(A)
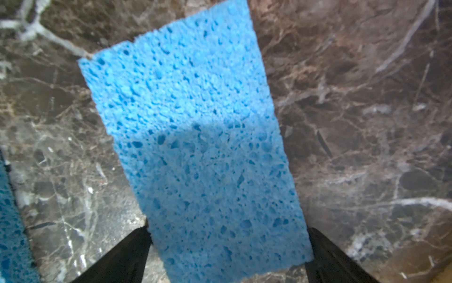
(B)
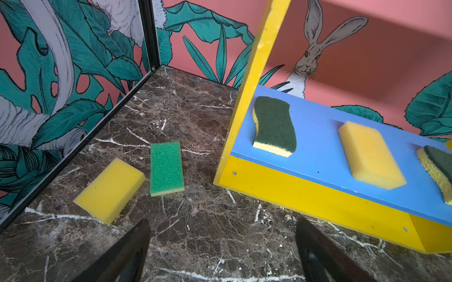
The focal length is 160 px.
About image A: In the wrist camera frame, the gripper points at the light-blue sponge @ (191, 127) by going up.
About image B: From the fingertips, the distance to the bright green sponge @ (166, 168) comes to eleven inches.
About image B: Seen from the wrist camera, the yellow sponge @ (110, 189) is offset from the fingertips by eight inches left.
